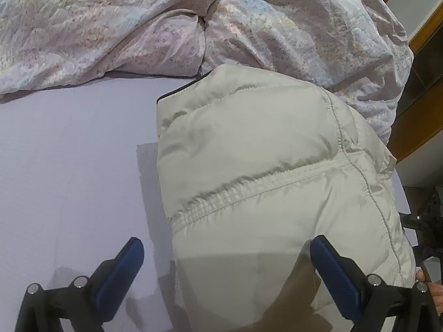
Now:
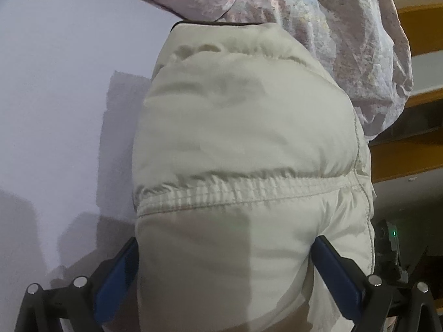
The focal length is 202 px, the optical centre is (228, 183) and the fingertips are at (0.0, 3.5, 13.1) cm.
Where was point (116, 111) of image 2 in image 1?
[147, 173]
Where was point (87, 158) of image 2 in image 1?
[136, 211]
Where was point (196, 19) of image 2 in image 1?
[183, 74]
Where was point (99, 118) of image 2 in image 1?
[137, 183]
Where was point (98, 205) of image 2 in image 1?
[151, 239]
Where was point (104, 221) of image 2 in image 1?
[157, 250]
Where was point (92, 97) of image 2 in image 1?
[128, 169]
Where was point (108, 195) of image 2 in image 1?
[156, 231]
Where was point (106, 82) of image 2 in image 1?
[133, 155]
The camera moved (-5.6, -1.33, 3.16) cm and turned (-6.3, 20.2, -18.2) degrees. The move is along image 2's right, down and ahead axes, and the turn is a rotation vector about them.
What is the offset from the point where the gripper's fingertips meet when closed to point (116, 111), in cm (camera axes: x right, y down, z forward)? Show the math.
Match in image 1: (147, 173)
Lens distortion: too large to triangulate
Depth by eye ≈ 13.1 cm
Right of the camera ≈ -8.7 cm
Down from the camera ≈ -5.6 cm
Offset = (right, down, depth) - fingertips = (-8.7, -5.6, 13.1) - (0.0, 3.5, 13.1) = (-8.7, -9.1, 0.0) cm
Is that point where the fingertips would close? no
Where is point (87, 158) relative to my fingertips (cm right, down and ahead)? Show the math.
Match in image 1: (136, 211)
Lens distortion: too large to triangulate
Depth by eye ≈ 11.2 cm
Right of the camera ≈ -9.6 cm
Down from the camera ≈ -1.7 cm
Offset = (right, down, depth) - fingertips = (-9.6, -1.7, 11.2) - (0.0, 3.5, 13.1) = (-9.6, -5.2, -1.9) cm
Is that point where the fingertips would close? no
